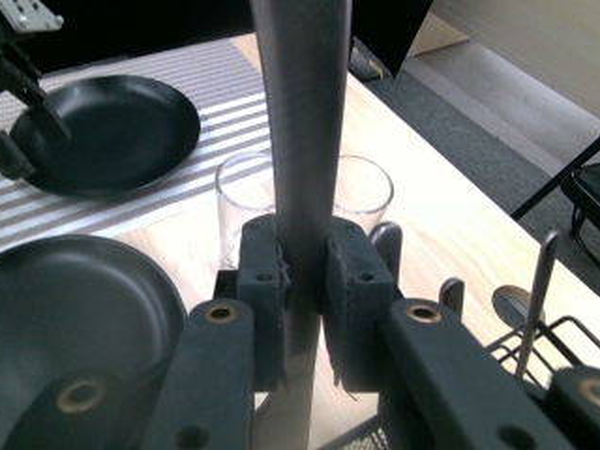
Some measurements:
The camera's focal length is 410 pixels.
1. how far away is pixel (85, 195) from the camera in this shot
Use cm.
Roughly 38.9 centimetres.
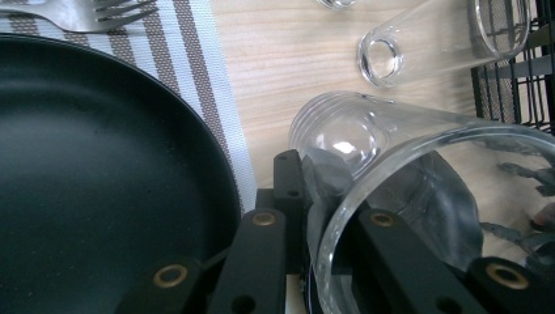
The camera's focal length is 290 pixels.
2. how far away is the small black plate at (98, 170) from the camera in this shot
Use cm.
Roughly 17.0 centimetres.
